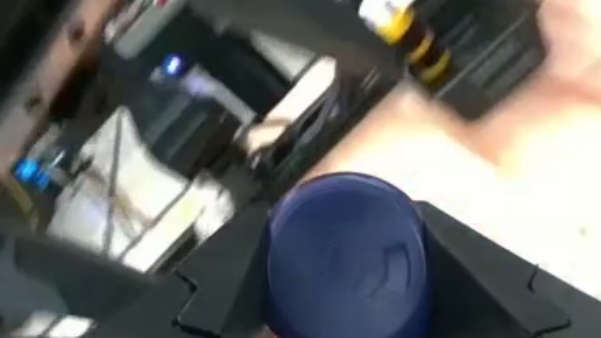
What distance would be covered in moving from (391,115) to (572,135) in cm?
19.1

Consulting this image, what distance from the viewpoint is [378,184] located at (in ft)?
0.318

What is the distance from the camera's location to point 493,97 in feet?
1.397

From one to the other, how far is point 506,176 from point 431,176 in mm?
68

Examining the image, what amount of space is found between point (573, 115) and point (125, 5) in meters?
0.332

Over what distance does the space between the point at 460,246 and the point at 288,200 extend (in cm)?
3.1

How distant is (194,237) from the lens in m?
0.626

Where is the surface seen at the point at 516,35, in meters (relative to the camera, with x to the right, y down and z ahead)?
(0.162, -0.101, 0.396)

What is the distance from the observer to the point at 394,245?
0.306ft

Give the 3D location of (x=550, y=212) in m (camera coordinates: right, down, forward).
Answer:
(0.160, 0.027, 0.344)

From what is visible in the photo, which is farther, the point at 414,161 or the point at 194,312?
the point at 414,161

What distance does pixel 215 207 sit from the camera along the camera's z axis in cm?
61.5

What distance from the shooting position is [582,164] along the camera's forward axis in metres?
0.347

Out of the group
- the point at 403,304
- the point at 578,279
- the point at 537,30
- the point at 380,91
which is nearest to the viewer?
the point at 403,304

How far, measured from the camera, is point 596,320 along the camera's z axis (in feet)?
0.205

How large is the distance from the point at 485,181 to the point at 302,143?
8.59 inches

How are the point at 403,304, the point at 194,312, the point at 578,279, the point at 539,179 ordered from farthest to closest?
the point at 539,179, the point at 578,279, the point at 403,304, the point at 194,312

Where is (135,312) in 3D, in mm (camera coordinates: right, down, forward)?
(-20, 17, 64)

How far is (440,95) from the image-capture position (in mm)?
411

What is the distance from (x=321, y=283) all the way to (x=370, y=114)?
47.5cm

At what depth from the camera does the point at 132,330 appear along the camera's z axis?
60 millimetres

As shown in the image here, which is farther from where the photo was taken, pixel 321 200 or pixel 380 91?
pixel 380 91

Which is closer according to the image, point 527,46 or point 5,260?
point 5,260
